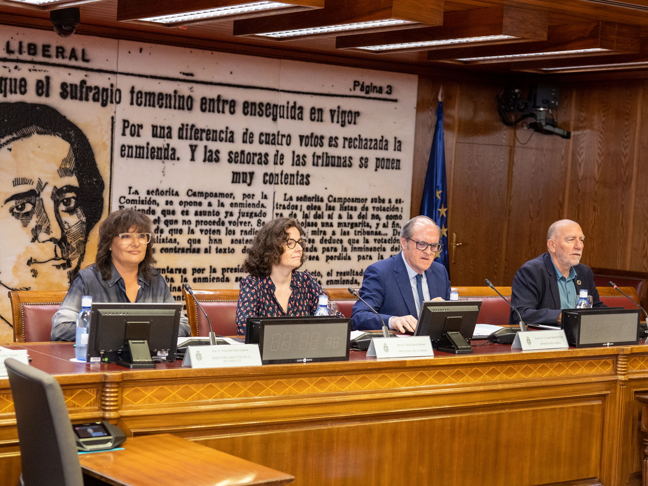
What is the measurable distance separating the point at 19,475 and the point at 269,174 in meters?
3.98

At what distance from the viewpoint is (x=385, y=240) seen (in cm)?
705

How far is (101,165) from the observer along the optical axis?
18.7 ft

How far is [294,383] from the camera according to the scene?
3.19 metres

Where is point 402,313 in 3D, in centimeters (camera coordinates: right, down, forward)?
(38, 34, 450)

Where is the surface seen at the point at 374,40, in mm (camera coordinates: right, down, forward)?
(308, -1249, 5764)

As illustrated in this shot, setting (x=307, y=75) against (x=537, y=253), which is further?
(x=537, y=253)

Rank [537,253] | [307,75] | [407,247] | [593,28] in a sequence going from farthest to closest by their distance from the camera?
[537,253], [307,75], [593,28], [407,247]

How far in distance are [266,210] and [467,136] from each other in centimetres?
192

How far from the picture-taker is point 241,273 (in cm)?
636

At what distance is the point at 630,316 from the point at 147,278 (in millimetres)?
2161

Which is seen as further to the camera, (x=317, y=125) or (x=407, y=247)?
(x=317, y=125)

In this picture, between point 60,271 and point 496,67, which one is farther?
point 496,67

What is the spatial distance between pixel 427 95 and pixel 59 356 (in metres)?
4.74

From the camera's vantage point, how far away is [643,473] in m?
3.96

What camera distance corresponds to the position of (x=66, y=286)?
5.62 m

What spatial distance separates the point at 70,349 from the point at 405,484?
4.38 feet

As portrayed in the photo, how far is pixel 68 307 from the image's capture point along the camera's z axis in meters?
3.68

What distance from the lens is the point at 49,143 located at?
550 centimetres

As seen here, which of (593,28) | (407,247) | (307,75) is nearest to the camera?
(407,247)

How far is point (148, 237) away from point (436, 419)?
4.57 ft

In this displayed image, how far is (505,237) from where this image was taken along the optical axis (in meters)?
7.71

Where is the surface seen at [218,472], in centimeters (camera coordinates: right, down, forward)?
(-28, 60, 238)
